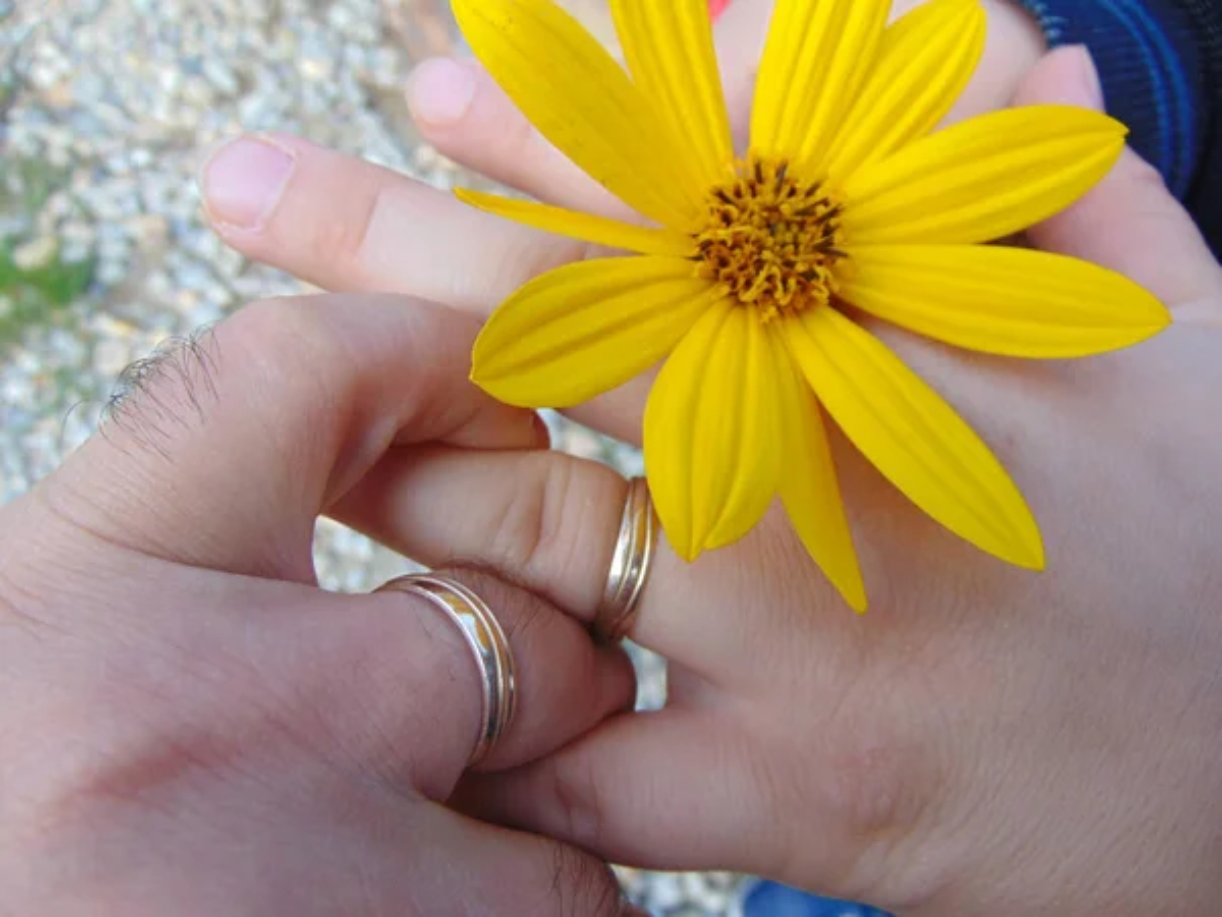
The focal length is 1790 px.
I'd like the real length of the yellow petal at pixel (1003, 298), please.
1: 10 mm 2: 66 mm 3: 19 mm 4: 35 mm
4: 35 mm
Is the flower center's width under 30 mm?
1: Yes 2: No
1: Yes
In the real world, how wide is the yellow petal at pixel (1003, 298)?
11 mm
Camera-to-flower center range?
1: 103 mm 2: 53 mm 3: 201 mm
3: 201 mm
